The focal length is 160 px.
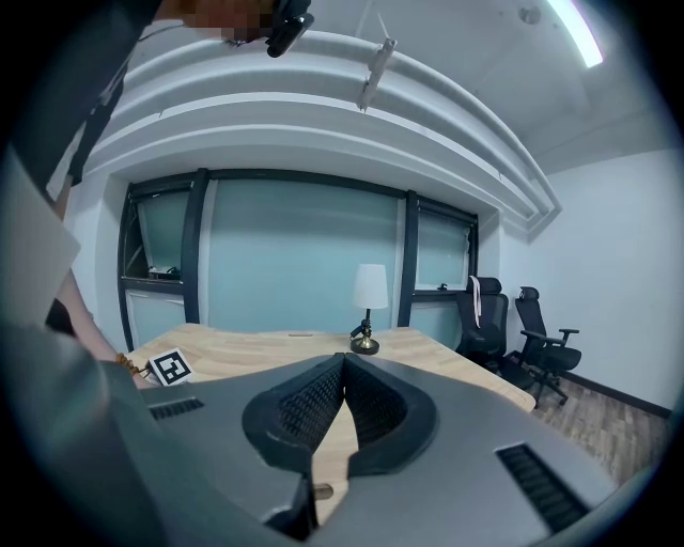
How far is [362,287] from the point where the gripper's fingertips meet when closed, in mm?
533

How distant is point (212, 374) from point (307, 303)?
0.837m

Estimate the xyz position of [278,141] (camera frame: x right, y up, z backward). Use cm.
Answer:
(-38.2, 78.5, -76.4)

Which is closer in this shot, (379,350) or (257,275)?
(379,350)

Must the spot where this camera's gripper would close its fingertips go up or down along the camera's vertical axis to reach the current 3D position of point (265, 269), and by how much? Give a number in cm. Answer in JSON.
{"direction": "up", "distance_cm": 8.2}

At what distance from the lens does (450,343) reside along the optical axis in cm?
161.5

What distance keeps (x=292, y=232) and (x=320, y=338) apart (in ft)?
2.536

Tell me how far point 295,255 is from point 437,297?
137.3cm

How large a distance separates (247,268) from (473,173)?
80.90 inches

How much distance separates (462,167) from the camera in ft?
3.395

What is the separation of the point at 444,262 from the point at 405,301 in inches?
24.79

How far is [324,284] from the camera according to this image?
1.226 metres

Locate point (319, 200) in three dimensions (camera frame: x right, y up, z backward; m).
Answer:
(-0.184, 0.566, -1.175)

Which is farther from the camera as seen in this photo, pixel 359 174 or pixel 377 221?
pixel 377 221

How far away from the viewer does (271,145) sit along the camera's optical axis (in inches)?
30.20

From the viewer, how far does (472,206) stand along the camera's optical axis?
51.44 inches

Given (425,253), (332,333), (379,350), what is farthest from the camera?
(425,253)

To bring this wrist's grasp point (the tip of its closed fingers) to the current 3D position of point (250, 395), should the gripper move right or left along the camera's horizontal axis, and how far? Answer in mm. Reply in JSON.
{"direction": "left", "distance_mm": 31}

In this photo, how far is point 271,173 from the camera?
1.035m

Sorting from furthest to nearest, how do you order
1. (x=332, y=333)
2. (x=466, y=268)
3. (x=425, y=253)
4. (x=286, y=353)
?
(x=466, y=268) > (x=425, y=253) > (x=332, y=333) > (x=286, y=353)

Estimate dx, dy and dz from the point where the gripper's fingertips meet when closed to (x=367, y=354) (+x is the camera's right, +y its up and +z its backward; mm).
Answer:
(110, -292, -540)

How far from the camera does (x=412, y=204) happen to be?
1.253 metres

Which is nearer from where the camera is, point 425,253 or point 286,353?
point 286,353

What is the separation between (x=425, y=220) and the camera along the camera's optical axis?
54.48 inches

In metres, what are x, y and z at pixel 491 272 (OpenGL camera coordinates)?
(1.505, 0.008, -1.304)

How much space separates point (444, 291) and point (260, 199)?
1.794 metres

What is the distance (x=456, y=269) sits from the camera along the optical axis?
1532 mm
